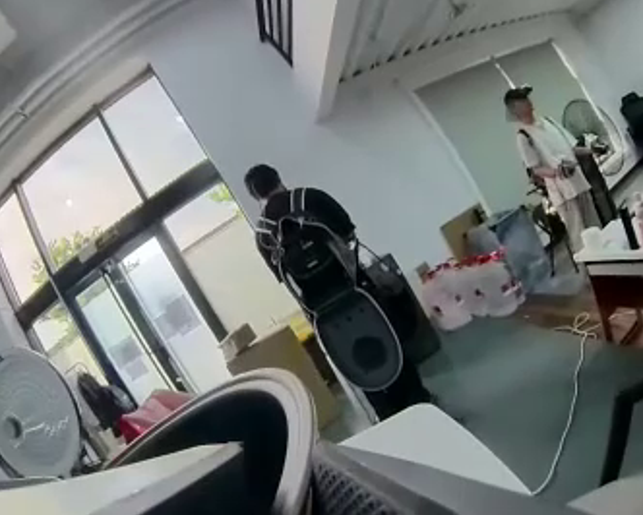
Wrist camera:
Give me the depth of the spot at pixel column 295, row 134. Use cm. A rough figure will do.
313 centimetres
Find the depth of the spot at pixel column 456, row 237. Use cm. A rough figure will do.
319 centimetres
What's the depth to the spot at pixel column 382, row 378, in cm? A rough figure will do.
129 centimetres
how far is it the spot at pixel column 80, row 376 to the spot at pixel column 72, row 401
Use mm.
3283 millimetres
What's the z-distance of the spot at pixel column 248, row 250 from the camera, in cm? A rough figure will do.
324 centimetres
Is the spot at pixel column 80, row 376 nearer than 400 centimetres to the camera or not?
yes
